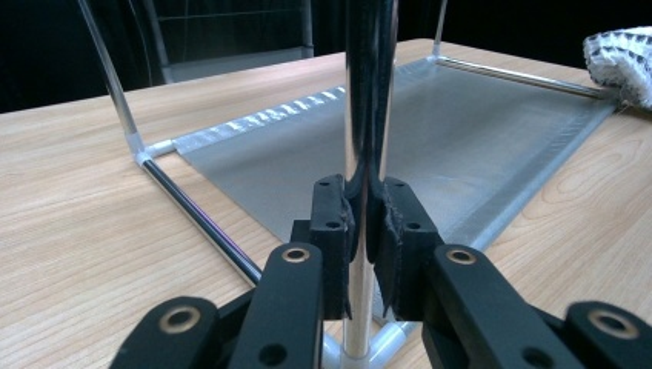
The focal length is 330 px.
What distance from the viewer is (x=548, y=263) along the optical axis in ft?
0.644

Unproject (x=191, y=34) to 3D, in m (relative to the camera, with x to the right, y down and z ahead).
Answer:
(-0.666, -0.742, 1.635)

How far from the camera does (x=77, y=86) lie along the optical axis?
53.36 inches

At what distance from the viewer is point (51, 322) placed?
167 millimetres

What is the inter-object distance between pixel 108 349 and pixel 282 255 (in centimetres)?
14.0

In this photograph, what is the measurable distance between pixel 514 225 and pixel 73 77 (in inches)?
65.67

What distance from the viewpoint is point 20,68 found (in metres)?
1.312

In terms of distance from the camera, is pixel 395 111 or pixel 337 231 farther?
pixel 395 111

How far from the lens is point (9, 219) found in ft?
0.766

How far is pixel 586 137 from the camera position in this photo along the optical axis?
33.3 centimetres

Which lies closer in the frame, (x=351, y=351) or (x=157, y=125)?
(x=351, y=351)

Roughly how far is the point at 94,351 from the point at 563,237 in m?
0.272

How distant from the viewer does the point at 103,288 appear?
0.184m

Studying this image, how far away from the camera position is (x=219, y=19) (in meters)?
1.701

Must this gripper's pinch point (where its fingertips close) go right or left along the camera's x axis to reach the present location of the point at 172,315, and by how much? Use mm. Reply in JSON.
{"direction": "left", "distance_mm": 36}

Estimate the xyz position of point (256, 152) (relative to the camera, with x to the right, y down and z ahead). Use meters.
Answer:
(-0.066, -0.030, 0.310)

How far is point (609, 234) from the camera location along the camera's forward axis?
21.6cm

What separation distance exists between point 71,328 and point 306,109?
0.989ft

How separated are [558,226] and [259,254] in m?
0.199

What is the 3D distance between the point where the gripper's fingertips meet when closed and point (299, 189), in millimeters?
150

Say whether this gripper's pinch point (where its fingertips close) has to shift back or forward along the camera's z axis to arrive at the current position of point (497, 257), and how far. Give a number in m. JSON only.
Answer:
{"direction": "forward", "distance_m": 0.087}

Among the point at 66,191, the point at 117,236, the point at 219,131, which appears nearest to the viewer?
the point at 117,236

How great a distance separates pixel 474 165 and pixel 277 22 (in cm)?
176.8

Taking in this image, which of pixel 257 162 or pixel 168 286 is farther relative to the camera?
pixel 257 162

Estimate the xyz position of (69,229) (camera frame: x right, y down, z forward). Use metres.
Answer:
(-0.174, 0.030, 0.224)

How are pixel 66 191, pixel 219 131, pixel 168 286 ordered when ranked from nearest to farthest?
pixel 168 286 → pixel 66 191 → pixel 219 131

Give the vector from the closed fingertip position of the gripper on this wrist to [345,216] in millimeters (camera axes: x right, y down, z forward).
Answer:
(-5, 0, -30)
